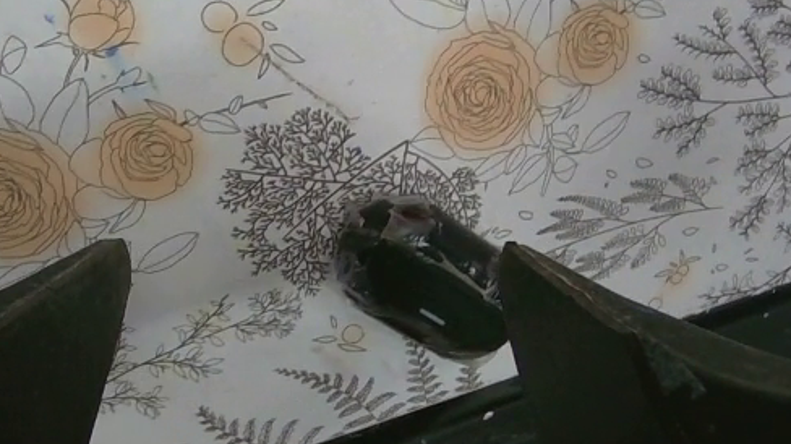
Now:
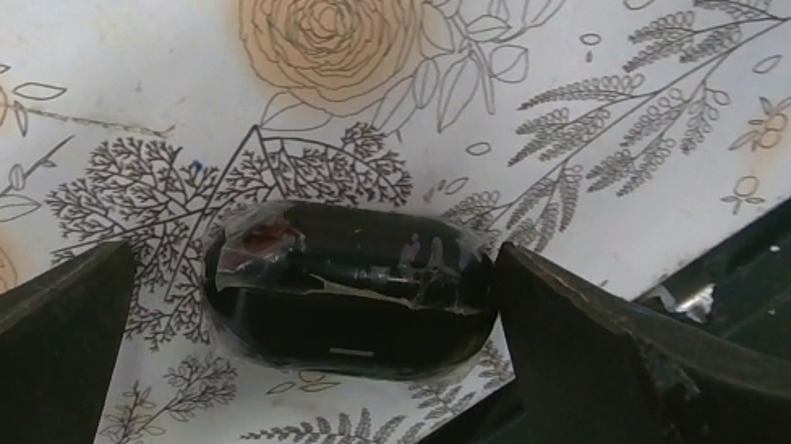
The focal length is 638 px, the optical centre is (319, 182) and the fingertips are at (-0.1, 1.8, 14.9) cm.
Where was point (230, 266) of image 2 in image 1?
[394, 225]
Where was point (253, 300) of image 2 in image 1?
[394, 255]
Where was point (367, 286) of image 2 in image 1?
[466, 273]
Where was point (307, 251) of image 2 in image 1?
[441, 235]
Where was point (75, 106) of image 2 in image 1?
[304, 74]
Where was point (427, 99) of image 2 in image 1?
[511, 170]
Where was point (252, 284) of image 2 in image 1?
[399, 242]
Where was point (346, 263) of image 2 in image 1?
[458, 252]
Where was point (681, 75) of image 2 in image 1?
[647, 217]
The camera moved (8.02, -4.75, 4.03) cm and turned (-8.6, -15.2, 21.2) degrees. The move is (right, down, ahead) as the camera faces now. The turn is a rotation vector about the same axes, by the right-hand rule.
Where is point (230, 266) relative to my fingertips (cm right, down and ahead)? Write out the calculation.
In image 1: (394, 225)
Lens distortion: small
Without the rotation = (394, 225) rotated by (8.6, 15.2, -21.2) degrees = (566, 65)
Parallax in x = 566 - 230 = 336 px
Pixels from centre = 566 - 319 = 247 px
Depth = (focal length × move right - pixels from centre × move ahead) / parallax = (638 × 8.02 - 247 × 4.03) / 336 = (5116.76 - 995.41) / 336 = 4121.35 / 336 = 12.3 cm
Right of the camera = (x - centre x) × depth / focal length = (230 - 319) × 12.3 / 638 = -1.7 cm
Down from the camera = (y - centre y) × depth / focal length = (266 - 182) × 12.3 / 638 = 1.6 cm
From the fingertips = (right, down, depth) - fingertips = (-1.7, 1.6, 12.3) - (-0.1, 1.8, 14.9) = (-1.6, -0.2, -2.6) cm
Between the fingers? no
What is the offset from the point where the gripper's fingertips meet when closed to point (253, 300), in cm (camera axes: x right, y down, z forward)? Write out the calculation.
In image 1: (394, 255)
Lens distortion: small
Without the rotation = (394, 255) rotated by (8.6, 15.2, -21.2) degrees = (577, 95)
Parallax in x = 577 - 253 = 324 px
Pixels from centre = 577 - 319 = 258 px
Depth = (focal length × move right - pixels from centre × move ahead) / parallax = (638 × 8.02 - 258 × 4.03) / 324 = (5116.76 - 1039.74) / 324 = 4077.02 / 324 = 12.6 cm
Right of the camera = (x - centre x) × depth / focal length = (253 - 319) × 12.6 / 638 = -1.3 cm
Down from the camera = (y - centre y) × depth / focal length = (300 - 182) × 12.6 / 638 = 2.3 cm
From the fingertips = (right, down, depth) - fingertips = (-1.3, 2.3, 12.6) - (-0.1, 1.8, 14.9) = (-1.2, 0.5, -2.3) cm
Between the fingers? maybe
